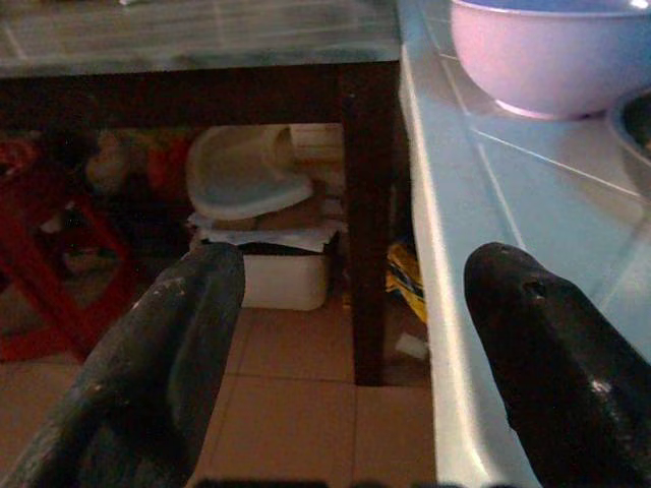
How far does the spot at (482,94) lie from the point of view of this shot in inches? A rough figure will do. 11 inches
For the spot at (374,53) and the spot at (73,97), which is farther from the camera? the spot at (73,97)
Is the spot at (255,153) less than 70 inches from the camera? yes
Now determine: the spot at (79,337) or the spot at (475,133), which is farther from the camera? the spot at (79,337)
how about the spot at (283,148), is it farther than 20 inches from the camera yes
